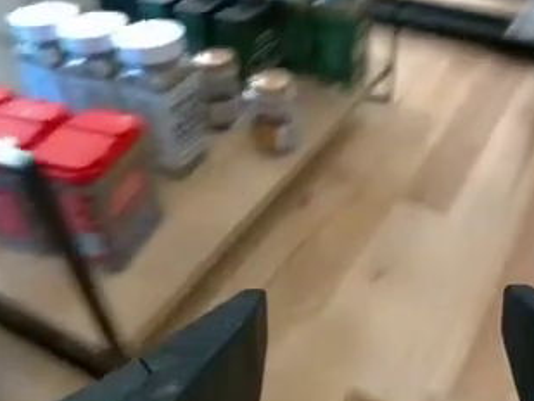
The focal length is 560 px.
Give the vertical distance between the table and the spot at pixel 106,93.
0.110 metres
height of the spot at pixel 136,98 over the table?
0.111 metres
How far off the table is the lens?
0.315 metres
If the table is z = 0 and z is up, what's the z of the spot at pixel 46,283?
0.045 metres
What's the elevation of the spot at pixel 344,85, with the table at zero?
0.053 metres
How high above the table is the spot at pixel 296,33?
0.097 metres
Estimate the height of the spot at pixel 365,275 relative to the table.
0.000 metres
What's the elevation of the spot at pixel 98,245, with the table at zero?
0.070 metres
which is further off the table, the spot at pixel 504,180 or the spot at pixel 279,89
the spot at pixel 279,89
